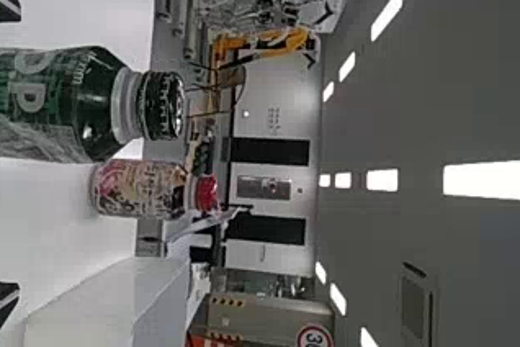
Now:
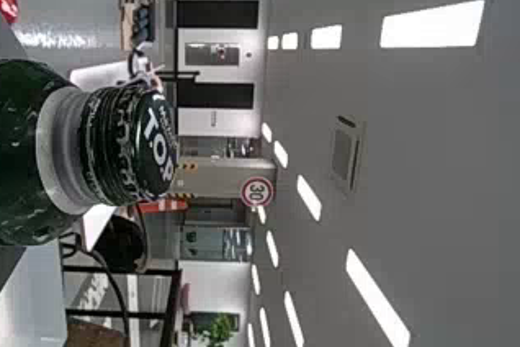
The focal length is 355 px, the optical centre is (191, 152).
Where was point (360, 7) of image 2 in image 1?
[416, 154]
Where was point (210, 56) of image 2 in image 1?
[261, 189]
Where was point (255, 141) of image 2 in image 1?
[308, 281]
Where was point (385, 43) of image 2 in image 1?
[448, 190]
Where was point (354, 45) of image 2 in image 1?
[414, 189]
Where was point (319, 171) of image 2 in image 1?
[387, 324]
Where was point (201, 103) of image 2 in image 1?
[251, 236]
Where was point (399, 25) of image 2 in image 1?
[465, 175]
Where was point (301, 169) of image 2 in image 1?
[365, 320]
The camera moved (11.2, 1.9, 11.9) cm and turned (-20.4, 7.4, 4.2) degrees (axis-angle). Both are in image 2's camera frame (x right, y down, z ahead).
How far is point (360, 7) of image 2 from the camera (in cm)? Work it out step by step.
Match in image 1: (416, 154)
Lens distortion: small
With the camera's turn undone = (416, 154) rotated by (20.4, -7.4, -4.2) degrees = (364, 11)
Parallax in x = 364 - 360 = 4 px, too small to triangulate
Depth ≈ 399.0 cm
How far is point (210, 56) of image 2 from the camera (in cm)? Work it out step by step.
Match in image 1: (261, 189)
Lens distortion: small
With the camera's turn undone = (261, 189) rotated by (20.4, -7.4, -4.2) degrees = (213, 57)
Parallax in x = 213 - 210 = 3 px, too small to triangulate
Depth ≈ 1111.3 cm
